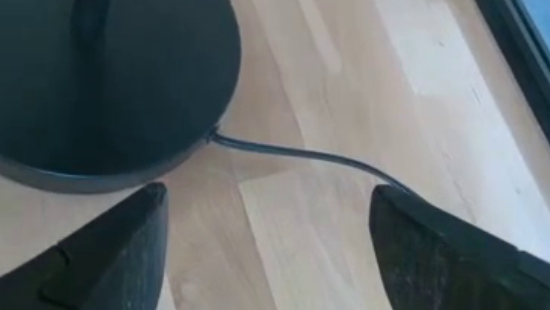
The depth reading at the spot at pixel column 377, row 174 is 292 millimeters.
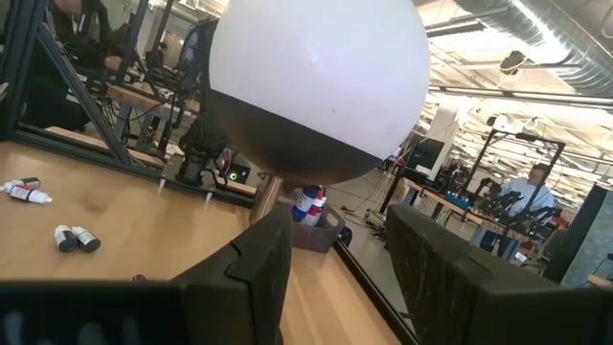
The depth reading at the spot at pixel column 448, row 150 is 3993 millimeters.
